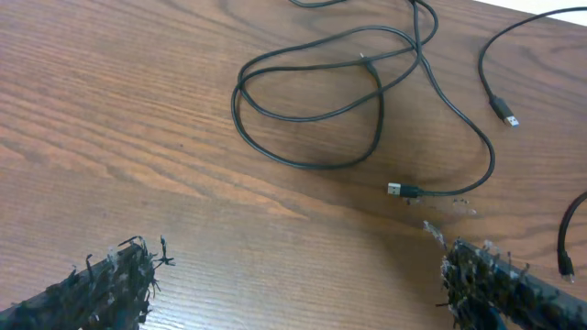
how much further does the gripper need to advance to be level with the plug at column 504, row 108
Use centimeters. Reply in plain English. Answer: Around 28.3 cm to go.
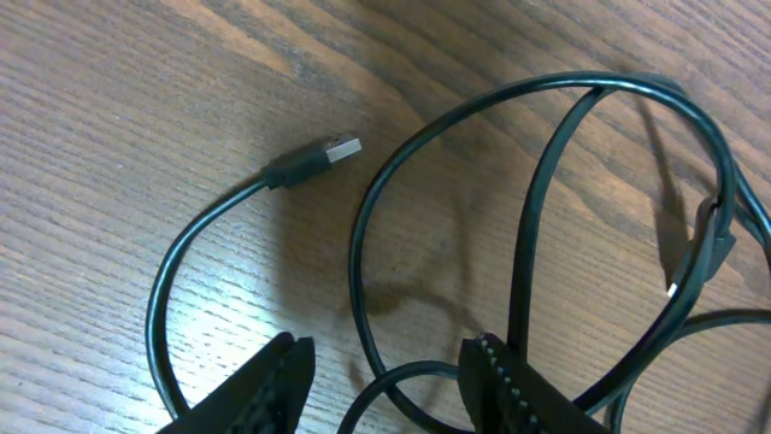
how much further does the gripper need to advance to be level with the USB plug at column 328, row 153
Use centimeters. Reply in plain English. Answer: Around 6.9 cm to go.
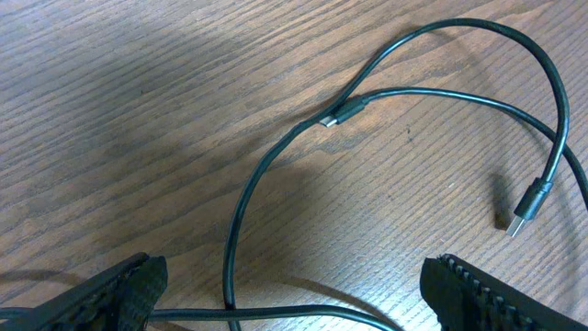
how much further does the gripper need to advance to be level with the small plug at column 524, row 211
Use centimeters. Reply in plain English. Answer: Around 6.6 cm to go.
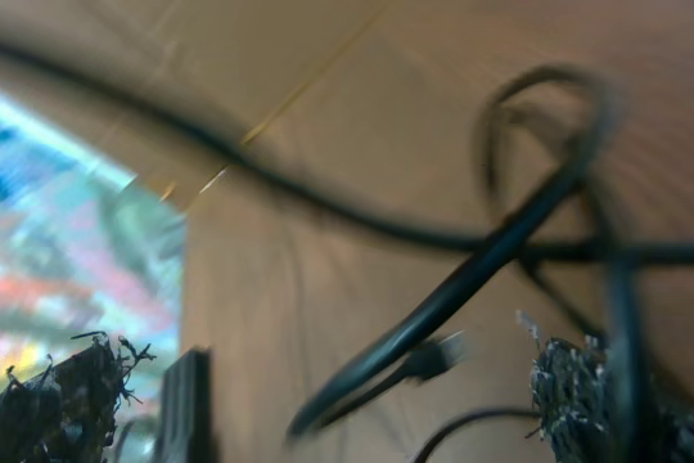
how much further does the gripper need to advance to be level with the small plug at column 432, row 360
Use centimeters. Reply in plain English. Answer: Around 15.4 cm to go.
